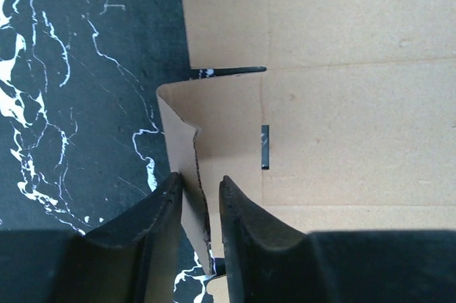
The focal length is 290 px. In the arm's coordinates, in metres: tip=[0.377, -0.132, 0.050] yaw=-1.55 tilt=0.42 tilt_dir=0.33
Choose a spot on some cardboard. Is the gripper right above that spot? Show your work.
Cardboard: pixel (371, 97)
Spot straight below the gripper: (199, 178)
Gap right in the image ≈ 0.085 m
Gap up in the image ≈ 0.038 m
Image right, in the arm's axes = (cos(yaw), sin(yaw)) = (cos(-1.55), sin(-1.55)) = (0.021, -1.000)
Image up, in the arm's axes = (-sin(yaw), cos(yaw)) = (1.000, 0.021)
Move = gap right * image right + gap up * image up = 0.085 * (0.021, -1.000) + 0.038 * (1.000, 0.021) = (0.040, -0.084) m
New position = tip + move = (0.377, -0.132) + (0.040, -0.084) = (0.417, -0.216) m
Distance to move = sqrt(0.040^2 + (-0.084)^2) = 0.093 m
Lined up (within 0.02 m)? 0.093 >= 0.02, so no
